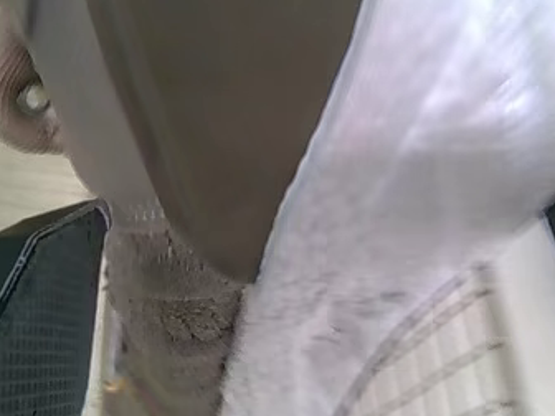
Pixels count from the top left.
Check whether the distance from the camera to pixel (x=433, y=184) exceeds 4.8 centimetres.

Yes

How far is pixel (x=40, y=307) from me, looking through this camera? Spell it out.

Eight centimetres

depth from camera for pixel (x=279, y=334)
Spell it out.

Eleven centimetres

Of pixel (x=379, y=311) and pixel (x=9, y=370), which has the smaller depth?

Pixel (x=9, y=370)

Estimate depth: pixel (x=493, y=75). Spell it out.

Seven centimetres

Give me the depth of pixel (x=276, y=220). Spell it out.

Eight centimetres

If you measured straight from pixel (x=9, y=370) to pixel (x=40, y=307) with a ruler, what would you get? Spell it out.

One centimetre

How much is the distance from pixel (x=433, y=184) to pixel (x=276, y=220)? Spell it out.

Two centimetres

